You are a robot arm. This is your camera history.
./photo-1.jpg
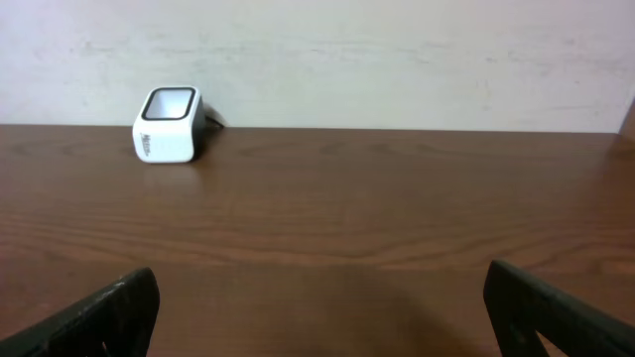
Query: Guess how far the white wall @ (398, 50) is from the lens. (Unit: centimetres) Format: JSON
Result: {"answer_cm": 53.9}
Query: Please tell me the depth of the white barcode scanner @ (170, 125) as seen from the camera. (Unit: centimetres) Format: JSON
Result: {"answer_cm": 46.8}
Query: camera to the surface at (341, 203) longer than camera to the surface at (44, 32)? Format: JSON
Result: {"answer": false}
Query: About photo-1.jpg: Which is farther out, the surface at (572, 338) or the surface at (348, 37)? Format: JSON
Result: {"answer": "surface at (348, 37)"}
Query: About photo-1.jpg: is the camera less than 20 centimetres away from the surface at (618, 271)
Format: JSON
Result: {"answer": false}
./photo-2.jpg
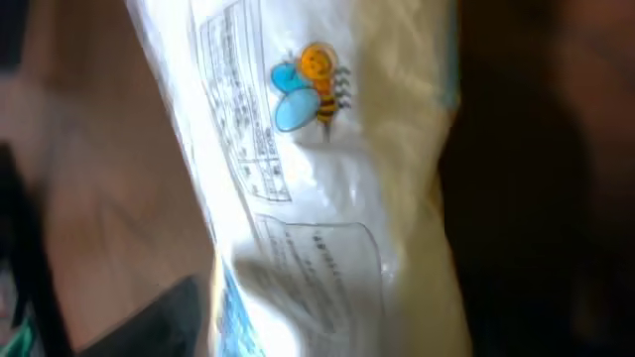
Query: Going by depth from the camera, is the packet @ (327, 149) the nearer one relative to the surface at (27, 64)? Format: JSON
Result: {"answer": true}
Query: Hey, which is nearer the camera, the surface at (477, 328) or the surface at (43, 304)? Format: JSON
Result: {"answer": "surface at (477, 328)"}
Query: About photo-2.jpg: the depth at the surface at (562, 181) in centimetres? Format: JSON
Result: {"answer_cm": 8.0}
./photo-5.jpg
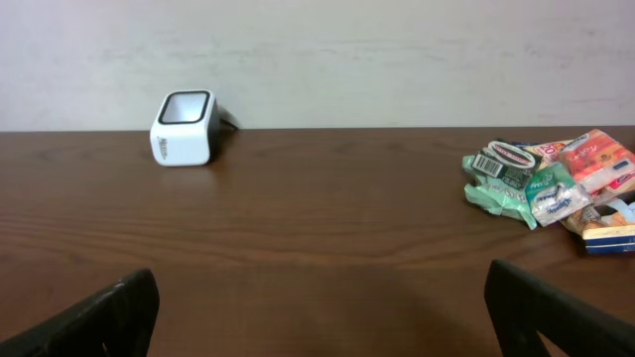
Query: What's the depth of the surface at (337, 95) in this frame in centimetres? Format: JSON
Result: {"answer_cm": 58.5}
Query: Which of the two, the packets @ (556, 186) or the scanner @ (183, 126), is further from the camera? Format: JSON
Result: {"answer": "scanner"}
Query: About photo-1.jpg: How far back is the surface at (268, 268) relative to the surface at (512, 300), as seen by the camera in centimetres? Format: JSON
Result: {"answer_cm": 23.6}
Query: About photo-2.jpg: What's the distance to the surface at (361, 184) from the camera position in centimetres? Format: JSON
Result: {"answer_cm": 6.4}
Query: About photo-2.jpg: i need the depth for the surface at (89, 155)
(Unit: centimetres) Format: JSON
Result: {"answer_cm": 28.1}
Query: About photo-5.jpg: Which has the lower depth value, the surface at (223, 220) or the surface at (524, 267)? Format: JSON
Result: {"answer": "surface at (524, 267)"}
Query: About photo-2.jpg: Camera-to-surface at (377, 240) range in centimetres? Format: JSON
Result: {"answer_cm": 6.4}
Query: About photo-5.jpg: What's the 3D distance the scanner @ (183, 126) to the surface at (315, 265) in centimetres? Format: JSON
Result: {"answer_cm": 29.9}
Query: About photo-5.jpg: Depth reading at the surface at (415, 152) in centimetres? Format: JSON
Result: {"answer_cm": 52.8}
